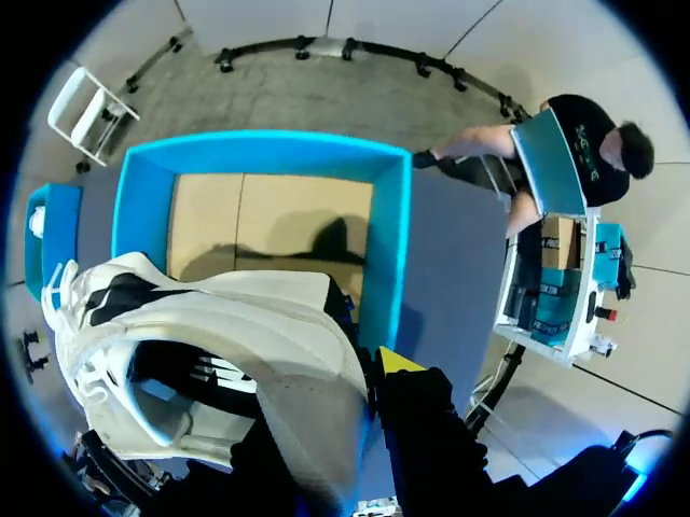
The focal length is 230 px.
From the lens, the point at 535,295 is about 104.1 centimeters away.
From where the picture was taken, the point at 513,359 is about 142.9 centimeters away.
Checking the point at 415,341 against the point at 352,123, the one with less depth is the point at 415,341.
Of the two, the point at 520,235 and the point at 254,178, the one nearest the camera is the point at 254,178.
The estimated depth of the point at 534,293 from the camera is 105.3 centimeters.
